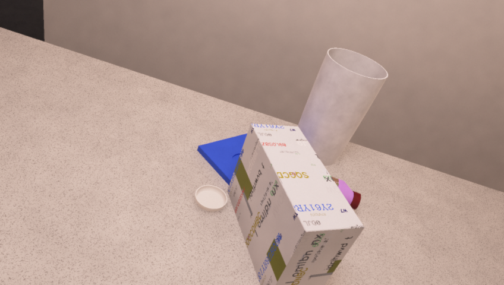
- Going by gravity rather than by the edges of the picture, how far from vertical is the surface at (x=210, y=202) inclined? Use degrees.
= 90
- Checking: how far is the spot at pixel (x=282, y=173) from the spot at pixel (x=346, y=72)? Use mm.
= 267
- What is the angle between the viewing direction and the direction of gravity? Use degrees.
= 56
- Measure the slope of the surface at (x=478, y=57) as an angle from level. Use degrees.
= 90
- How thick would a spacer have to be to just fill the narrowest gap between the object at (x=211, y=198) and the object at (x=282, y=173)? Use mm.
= 10
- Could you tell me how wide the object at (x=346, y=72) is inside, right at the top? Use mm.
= 115
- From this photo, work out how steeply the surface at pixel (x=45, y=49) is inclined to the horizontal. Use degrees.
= 0
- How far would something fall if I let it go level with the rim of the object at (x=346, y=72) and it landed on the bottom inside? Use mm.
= 205
